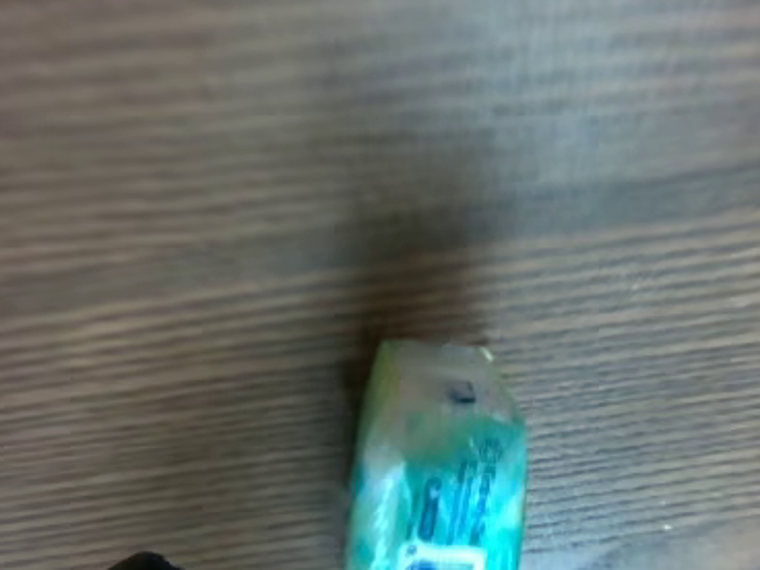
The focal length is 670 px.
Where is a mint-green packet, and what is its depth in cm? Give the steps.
Position in the image: (440, 438)
Endpoints: (350, 531), (519, 546)
Size in the image = √((519 − 350)² + (546 − 531)²) = 170 px
Actual size ≈ 3.0 cm
Distance from the camera = focal length × actual size / size in the image = 670 × 3.0 / 170 = 11.8 cm
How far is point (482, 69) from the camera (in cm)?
14.7
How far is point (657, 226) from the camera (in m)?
0.157
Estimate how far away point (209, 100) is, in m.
0.146
